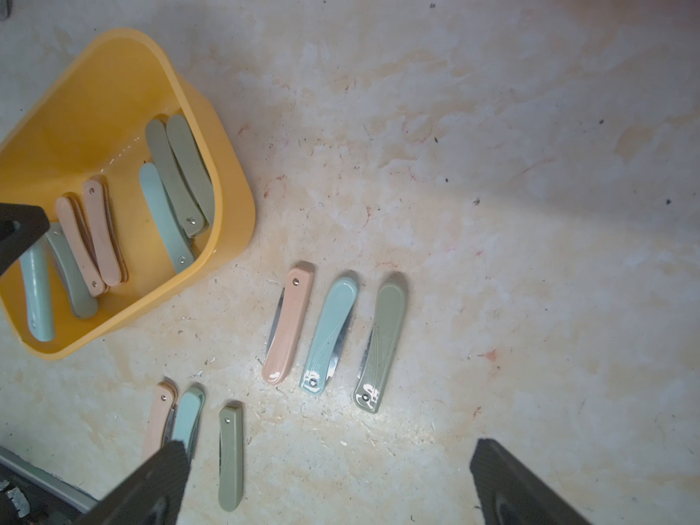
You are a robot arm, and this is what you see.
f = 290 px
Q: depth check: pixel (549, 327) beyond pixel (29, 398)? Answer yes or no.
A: no
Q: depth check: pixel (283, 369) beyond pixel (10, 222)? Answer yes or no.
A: yes
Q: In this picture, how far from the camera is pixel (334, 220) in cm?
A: approx. 23.6 centimeters
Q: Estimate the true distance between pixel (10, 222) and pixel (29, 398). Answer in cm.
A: approx. 31.2 centimeters
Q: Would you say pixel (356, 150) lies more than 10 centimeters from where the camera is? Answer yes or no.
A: yes
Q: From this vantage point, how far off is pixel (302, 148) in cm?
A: approx. 23.8 centimeters
